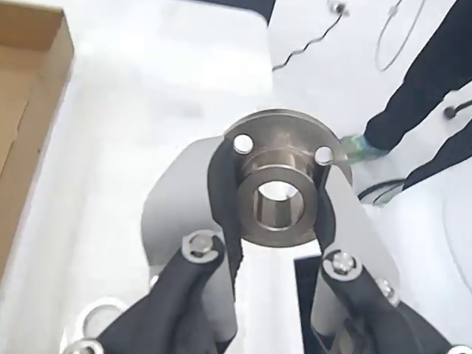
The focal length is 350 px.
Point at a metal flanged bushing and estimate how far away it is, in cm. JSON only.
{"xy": [285, 151], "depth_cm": 12.7}
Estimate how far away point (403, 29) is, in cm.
218.5
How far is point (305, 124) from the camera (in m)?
0.125
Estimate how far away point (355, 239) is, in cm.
9.8
